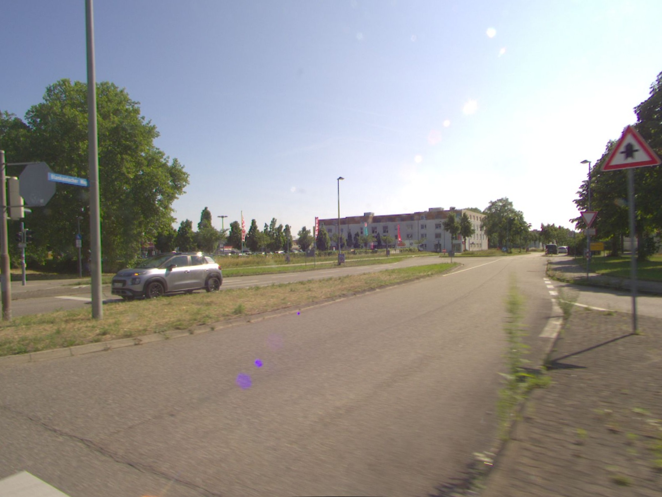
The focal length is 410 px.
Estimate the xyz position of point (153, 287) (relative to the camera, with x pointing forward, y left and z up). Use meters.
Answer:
(14.13, 6.15, -1.29)

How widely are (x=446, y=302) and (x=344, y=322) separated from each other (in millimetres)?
4699

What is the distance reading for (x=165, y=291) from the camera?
1455 cm

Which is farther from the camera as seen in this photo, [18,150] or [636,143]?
[18,150]

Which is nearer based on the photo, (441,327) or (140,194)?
(441,327)

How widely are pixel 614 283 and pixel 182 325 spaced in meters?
18.0

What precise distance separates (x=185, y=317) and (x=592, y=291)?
1507cm

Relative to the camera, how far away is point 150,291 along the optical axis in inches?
551

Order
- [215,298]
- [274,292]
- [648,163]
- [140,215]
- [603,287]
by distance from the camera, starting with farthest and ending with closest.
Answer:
[140,215] → [603,287] → [274,292] → [215,298] → [648,163]

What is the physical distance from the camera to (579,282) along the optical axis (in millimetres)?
18780

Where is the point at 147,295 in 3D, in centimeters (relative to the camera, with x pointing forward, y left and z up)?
(1391, 625, -156)

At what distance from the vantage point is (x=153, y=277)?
1410 centimetres

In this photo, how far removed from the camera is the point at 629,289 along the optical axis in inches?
602

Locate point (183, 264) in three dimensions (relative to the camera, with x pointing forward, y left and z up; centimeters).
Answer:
(1560, 566, -60)

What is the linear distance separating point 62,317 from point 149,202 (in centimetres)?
2887

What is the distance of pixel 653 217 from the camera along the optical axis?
84.5 feet

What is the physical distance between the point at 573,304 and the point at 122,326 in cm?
986

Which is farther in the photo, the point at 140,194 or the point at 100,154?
the point at 140,194

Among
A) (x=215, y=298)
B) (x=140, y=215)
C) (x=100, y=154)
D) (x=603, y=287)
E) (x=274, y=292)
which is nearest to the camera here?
(x=100, y=154)

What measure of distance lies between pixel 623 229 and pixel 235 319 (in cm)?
3585

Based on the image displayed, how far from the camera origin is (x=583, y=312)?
30.8 feet

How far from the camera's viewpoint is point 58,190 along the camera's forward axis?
871 cm

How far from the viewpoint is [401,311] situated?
10.6 meters
